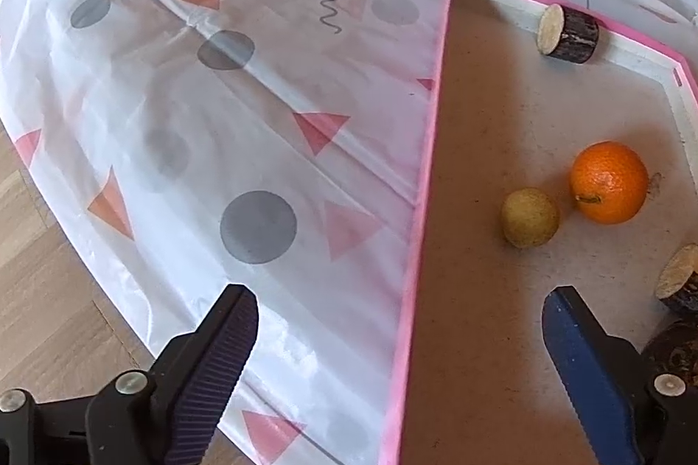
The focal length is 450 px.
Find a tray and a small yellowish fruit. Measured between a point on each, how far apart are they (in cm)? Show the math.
Tray: pixel (486, 464), depth ≈ 13.6 cm
Small yellowish fruit: pixel (527, 211), depth ≈ 17.7 cm
Offset across the image ≈ 9.1 cm
Depth offset = 17.7 - 13.6 = 4.1 cm
Distance = sqrt(offset across the image^2 + depth offset^2) = sqrt(9.1^2 + 4.1^2) = 10.0 cm
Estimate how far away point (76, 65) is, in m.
0.196
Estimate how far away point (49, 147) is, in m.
0.183
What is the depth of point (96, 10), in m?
0.213
